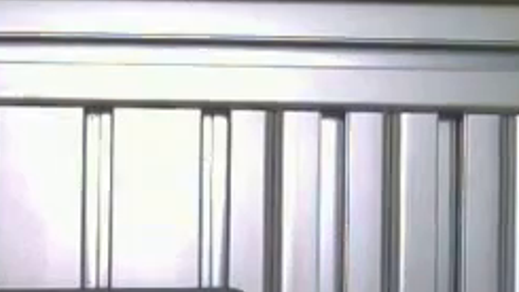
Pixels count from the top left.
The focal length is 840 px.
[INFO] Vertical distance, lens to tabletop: 28 centimeters.
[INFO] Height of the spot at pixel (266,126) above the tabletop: 0 centimeters.
